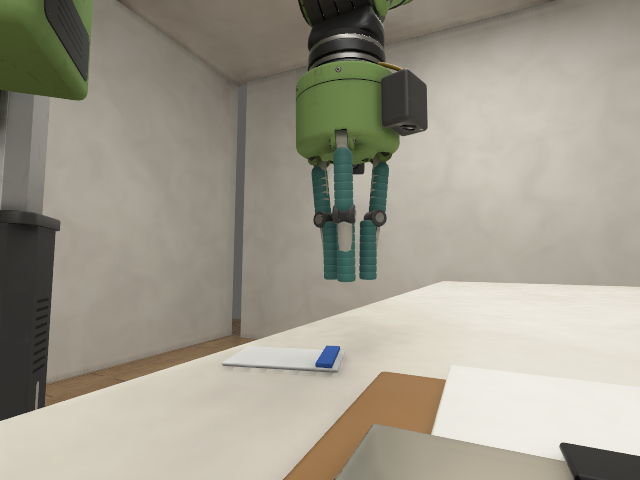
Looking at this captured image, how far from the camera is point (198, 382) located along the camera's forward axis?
22.3 centimetres

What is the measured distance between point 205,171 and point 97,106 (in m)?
1.177

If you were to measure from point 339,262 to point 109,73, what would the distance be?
3331 millimetres

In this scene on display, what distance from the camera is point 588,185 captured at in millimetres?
2640

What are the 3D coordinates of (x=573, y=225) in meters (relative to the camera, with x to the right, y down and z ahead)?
(1.912, -0.109, 2.664)

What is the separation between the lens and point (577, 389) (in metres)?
0.181

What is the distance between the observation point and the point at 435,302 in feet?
2.373

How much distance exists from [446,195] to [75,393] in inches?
120.97

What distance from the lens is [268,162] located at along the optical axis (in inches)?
154.06

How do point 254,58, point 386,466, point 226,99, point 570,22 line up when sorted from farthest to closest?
point 226,99 → point 254,58 → point 570,22 → point 386,466

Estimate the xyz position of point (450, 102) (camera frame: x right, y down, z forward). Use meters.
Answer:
(1.150, -1.212, 3.112)

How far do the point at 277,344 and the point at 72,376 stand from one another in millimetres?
2911

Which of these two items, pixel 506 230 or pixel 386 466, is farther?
pixel 506 230

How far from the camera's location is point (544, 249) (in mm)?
2734

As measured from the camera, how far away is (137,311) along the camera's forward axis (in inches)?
117.46

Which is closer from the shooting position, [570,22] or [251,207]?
[570,22]

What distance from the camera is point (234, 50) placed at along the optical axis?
3.529 meters

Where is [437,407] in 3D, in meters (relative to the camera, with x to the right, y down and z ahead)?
(0.054, 0.077, 0.163)

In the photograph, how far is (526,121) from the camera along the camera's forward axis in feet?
9.338

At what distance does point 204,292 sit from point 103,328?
3.545 ft

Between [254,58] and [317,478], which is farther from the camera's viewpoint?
[254,58]

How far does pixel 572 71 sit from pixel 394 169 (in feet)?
4.993

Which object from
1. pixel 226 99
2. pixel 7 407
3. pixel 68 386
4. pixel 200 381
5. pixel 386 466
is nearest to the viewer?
pixel 386 466
